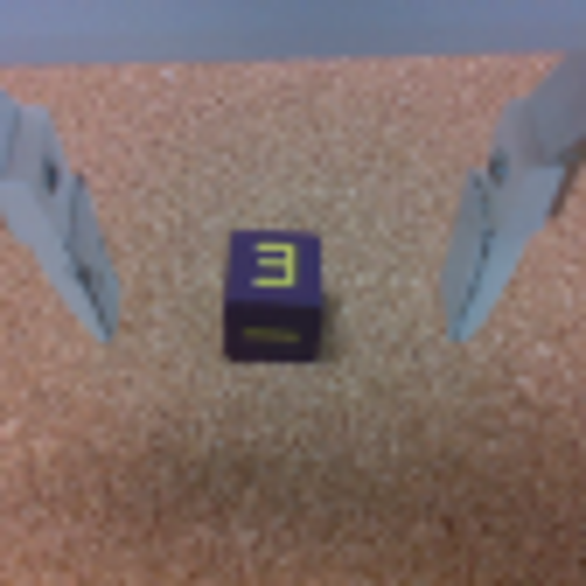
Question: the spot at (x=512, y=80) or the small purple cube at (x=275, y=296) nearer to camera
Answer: The small purple cube at (x=275, y=296).

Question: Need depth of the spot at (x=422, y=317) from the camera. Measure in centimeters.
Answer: Roughly 29.8 cm.

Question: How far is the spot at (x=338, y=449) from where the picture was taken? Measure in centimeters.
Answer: Roughly 25.6 cm.

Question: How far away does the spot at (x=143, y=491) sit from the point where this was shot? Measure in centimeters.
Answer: Roughly 24.3 cm.

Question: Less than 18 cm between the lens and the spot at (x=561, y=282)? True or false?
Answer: False.

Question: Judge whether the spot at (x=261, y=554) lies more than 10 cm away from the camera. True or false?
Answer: True.

